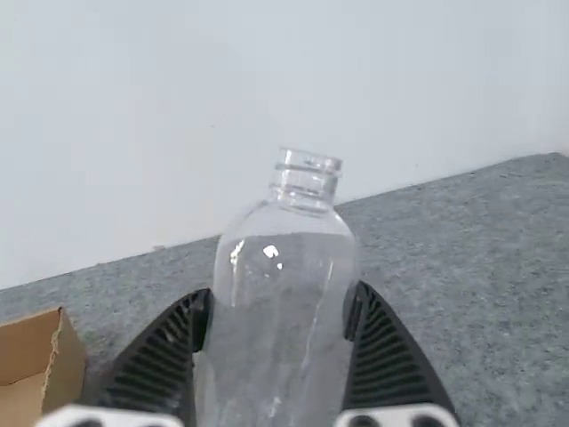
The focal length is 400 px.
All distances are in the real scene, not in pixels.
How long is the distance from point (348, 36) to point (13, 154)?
369 mm

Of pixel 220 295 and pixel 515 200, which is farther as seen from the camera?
pixel 515 200

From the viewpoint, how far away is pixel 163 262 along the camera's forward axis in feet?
1.490

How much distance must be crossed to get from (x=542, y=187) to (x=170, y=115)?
1.426ft

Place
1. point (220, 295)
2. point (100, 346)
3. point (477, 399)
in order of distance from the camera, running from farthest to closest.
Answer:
point (100, 346)
point (477, 399)
point (220, 295)

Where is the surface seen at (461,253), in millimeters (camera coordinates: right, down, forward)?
(162, 38, 385)

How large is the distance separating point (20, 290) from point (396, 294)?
1.344 ft

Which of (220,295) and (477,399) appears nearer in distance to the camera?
(220,295)

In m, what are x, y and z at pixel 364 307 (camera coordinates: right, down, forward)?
(0.021, 0.027, 0.117)

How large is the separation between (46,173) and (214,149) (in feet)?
0.566

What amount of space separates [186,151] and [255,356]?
36.1 cm

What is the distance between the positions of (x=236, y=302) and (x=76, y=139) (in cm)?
37.1

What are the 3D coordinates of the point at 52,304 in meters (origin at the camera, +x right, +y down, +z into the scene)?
(-0.249, 0.093, 0.416)

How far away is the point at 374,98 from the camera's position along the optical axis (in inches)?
18.92

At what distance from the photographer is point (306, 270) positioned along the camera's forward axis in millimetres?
119

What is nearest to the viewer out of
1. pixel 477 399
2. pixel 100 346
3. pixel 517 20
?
pixel 477 399

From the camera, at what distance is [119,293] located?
0.415 metres

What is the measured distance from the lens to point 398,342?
3.85 inches

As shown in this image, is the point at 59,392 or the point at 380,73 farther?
the point at 380,73

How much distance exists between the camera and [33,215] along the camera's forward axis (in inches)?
16.86

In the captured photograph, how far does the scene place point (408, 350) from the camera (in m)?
0.094

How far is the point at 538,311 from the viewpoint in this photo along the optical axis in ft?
1.005

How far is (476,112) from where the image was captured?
1.714ft
